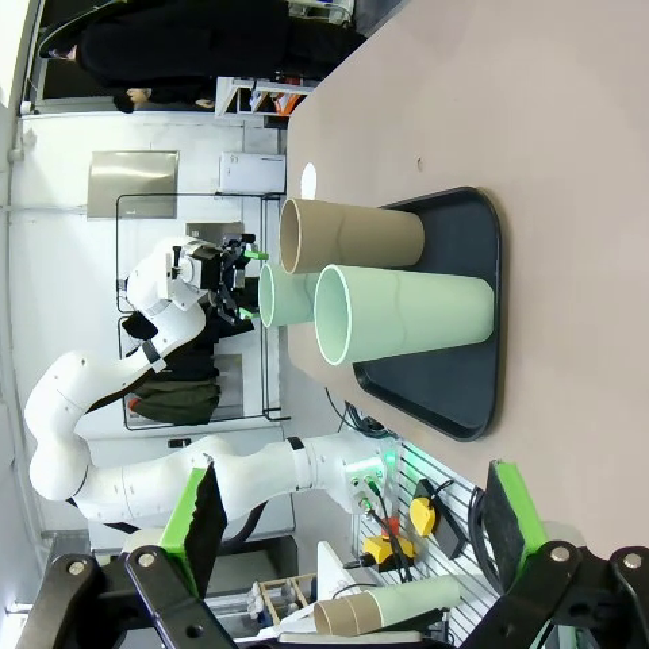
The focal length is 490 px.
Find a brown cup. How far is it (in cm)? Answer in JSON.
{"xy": [321, 235], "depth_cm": 50.8}
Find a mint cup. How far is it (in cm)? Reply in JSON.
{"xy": [375, 314], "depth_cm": 39.3}
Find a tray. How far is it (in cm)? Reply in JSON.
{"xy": [444, 388], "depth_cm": 54.9}
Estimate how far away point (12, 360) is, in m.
3.524
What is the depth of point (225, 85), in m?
2.972
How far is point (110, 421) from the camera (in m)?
3.948
